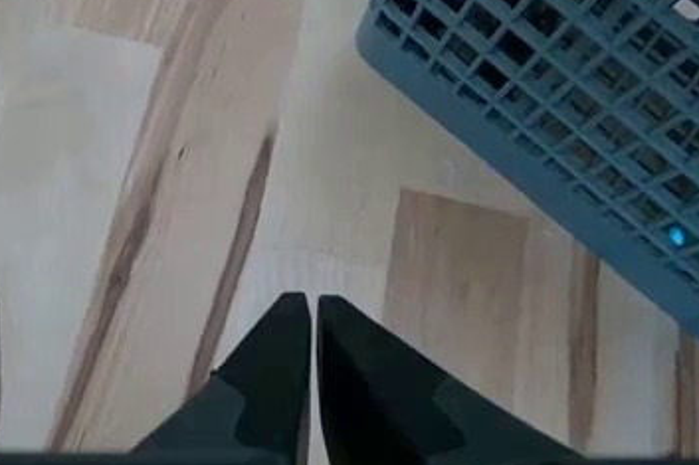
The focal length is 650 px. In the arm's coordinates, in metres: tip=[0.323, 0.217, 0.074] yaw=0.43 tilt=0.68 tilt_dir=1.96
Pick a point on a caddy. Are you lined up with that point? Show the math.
Caddy: at (656, 78)
Spot straight below the gripper: (279, 366)
Offset right in the picture ≈ 0.083 m
Offset up in the picture ≈ 0.060 m
Picture right, in the arm's axes = (cos(yaw), sin(yaw)) = (cos(0.43), sin(0.43)) = (0.909, 0.417)
Picture up, in the arm's axes = (-sin(yaw), cos(yaw)) = (-0.417, 0.909)
Move = offset right × picture right + offset up × picture up = 0.083 × (0.909, 0.417) + 0.060 × (-0.417, 0.909) = (0.050, 0.089) m
Goal = tip + move = (0.323, 0.217) + (0.050, 0.089) = (0.373, 0.306) m
Distance to move = √(0.050² + 0.089²) = 0.102 m
Lined up (within 0.02 m)? 0.102 ≥ 0.02, so no
